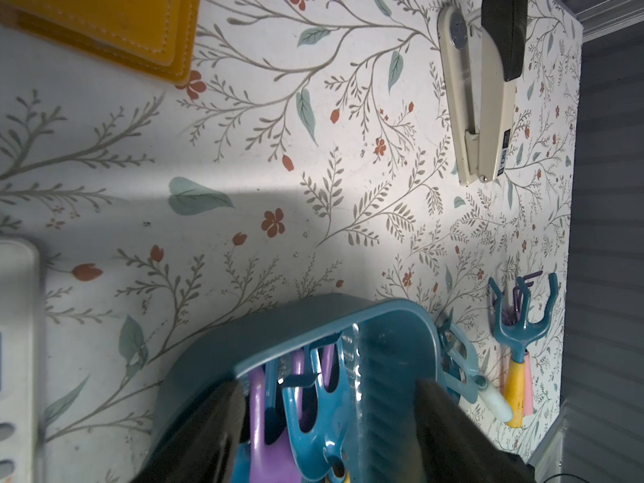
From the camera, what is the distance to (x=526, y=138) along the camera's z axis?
36.4 cm

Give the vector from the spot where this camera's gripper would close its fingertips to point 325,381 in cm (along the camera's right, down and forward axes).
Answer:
(0.1, 3.8, 8.8)

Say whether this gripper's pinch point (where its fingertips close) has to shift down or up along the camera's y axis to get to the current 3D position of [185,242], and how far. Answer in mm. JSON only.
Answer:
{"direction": "up", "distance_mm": 50}

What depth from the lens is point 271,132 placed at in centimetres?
16.3

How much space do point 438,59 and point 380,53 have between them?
0.247 ft

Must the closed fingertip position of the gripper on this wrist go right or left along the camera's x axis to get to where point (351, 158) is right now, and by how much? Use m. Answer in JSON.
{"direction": "right", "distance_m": 0.021}

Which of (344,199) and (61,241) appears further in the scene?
(344,199)

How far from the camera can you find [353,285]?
0.691 feet

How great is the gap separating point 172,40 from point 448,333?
0.317m

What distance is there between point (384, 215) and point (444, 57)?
0.151 metres

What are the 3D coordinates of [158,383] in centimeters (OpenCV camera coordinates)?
(-8.4, 6.9, 14.1)

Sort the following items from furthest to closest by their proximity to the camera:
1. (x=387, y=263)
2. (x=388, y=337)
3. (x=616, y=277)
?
(x=616, y=277) > (x=387, y=263) > (x=388, y=337)

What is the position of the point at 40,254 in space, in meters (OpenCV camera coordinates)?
(-0.116, 0.005, 0.112)

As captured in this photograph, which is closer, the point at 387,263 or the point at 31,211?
the point at 31,211

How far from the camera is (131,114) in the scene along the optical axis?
0.409 ft

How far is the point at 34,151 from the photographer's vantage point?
4.28 inches

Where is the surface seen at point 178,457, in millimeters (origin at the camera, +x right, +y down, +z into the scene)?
(-33, 47, 63)

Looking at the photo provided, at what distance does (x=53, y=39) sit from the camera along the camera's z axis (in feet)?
0.350

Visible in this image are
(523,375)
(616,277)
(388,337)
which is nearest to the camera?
(388,337)

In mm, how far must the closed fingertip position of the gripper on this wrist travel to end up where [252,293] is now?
85

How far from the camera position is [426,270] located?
26.3cm

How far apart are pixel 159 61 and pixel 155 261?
8.4 cm

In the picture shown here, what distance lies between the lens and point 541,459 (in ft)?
1.722

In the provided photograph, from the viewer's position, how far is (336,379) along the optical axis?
0.636 feet

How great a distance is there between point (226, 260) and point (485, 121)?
0.817 feet

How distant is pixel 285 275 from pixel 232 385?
0.089m

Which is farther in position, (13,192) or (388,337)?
(388,337)
